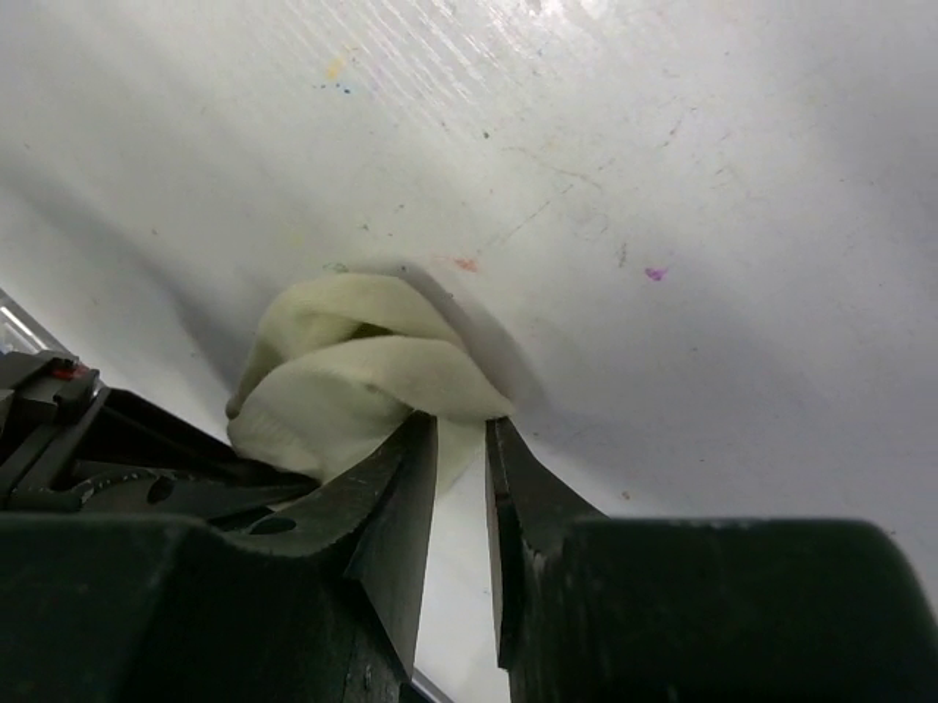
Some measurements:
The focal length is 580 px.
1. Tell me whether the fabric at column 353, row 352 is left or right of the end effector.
Left
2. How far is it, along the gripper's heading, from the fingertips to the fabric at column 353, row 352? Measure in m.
0.006 m
